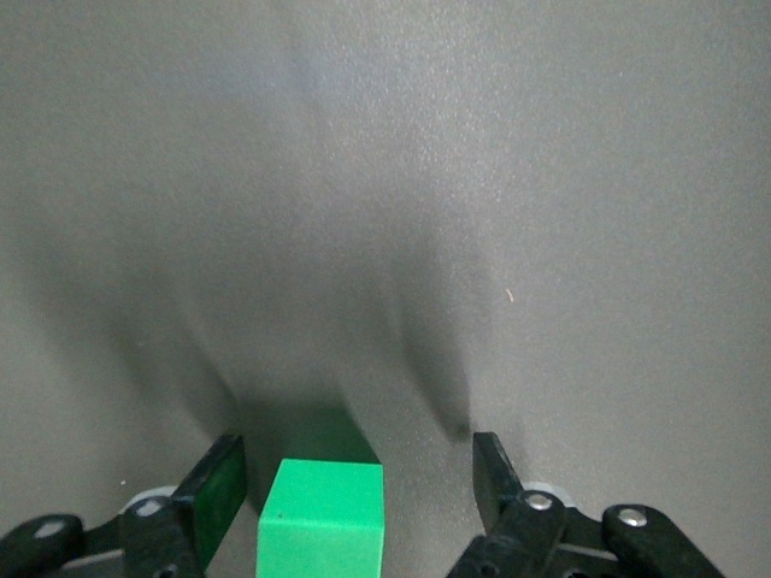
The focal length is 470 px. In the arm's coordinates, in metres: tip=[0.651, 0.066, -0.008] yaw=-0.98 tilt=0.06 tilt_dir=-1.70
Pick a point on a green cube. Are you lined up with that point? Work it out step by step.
Green cube: pixel (322, 518)
Where the gripper would land: (359, 470)
Offset right in the picture ≈ -0.009 m
Offset up in the picture ≈ 0.004 m
Picture right, in the arm's axes = (cos(yaw), sin(yaw)) = (cos(-0.98), sin(-0.98)) = (0.557, -0.830)
Picture up, in the arm's axes = (-sin(yaw), cos(yaw)) = (0.830, 0.557)
Move = offset right * picture right + offset up * picture up = -0.009 * (0.557, -0.830) + 0.004 * (0.830, 0.557) = (-0.002, 0.010) m
New position = tip + move = (0.651, 0.066) + (-0.002, 0.010) = (0.649, 0.076) m
Length of the move = sqrt((-0.002)^2 + 0.010^2) = 0.010 m
Lined up (within 0.02 m)? 0.010 < 0.02, so yes
